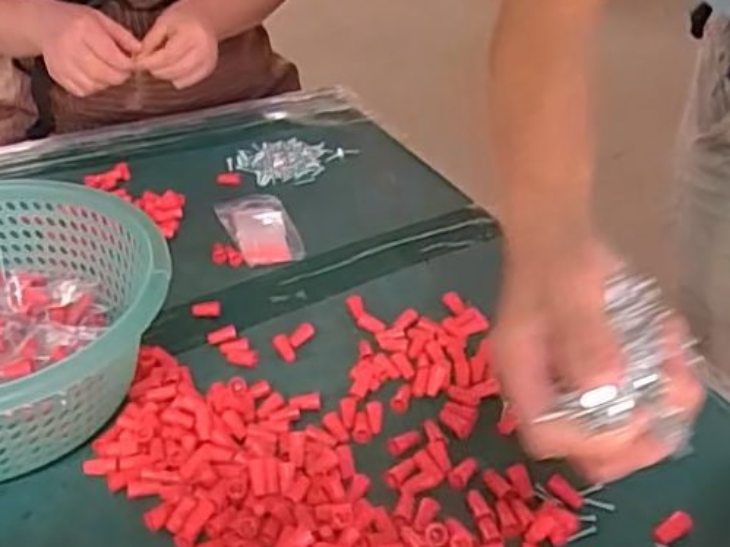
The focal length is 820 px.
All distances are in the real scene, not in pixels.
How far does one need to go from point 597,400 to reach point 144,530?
30.0 centimetres

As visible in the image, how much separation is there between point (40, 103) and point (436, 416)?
0.769m

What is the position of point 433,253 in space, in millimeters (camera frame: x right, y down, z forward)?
(62, -19, 780)

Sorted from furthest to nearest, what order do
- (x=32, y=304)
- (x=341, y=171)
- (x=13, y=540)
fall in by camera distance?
(x=341, y=171), (x=32, y=304), (x=13, y=540)

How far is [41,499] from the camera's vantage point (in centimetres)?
51.9

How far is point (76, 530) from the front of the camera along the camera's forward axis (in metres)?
0.500

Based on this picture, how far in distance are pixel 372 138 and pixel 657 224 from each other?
336 millimetres

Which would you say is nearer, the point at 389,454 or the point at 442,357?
the point at 389,454

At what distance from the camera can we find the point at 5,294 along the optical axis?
637 mm

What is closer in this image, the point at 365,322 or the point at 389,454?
the point at 389,454

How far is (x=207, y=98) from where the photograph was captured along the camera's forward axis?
43.61 inches

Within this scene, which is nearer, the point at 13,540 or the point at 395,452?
the point at 13,540

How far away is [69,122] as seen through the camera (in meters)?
1.072

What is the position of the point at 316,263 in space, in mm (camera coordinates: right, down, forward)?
(-45, -9, 756)

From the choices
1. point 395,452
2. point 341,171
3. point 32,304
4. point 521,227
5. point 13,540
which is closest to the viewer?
point 521,227

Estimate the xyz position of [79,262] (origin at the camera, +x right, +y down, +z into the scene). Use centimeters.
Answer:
(-24.1, -0.9, 67.1)

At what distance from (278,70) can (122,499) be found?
2.933ft

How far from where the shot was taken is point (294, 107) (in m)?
1.082

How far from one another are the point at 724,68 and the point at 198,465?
2.111ft

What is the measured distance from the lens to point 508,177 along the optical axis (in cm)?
45.6

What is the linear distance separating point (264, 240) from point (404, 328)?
17.1 centimetres

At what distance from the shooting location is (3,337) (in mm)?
608

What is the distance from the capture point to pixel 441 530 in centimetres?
49.4
